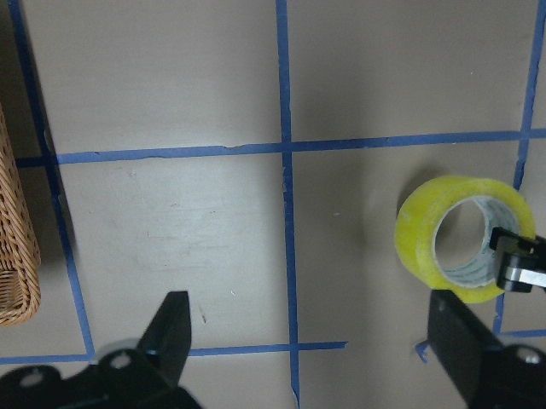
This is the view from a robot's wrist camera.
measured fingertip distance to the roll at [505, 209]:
11 in.
